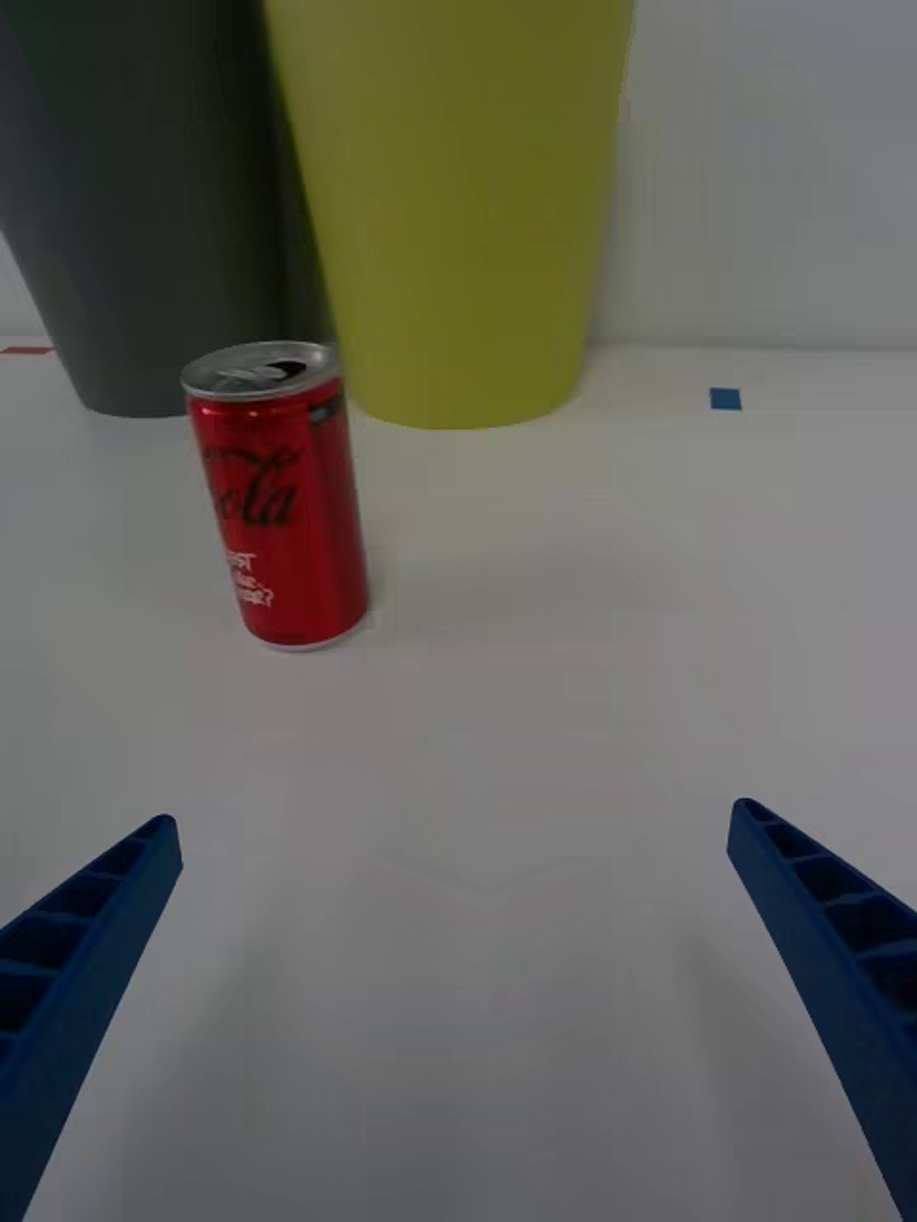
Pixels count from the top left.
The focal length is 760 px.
the can aperture needed (cm):
4.8
distance from camera to the can (cm):
24.7
the light green bin range from camera (cm):
37.0
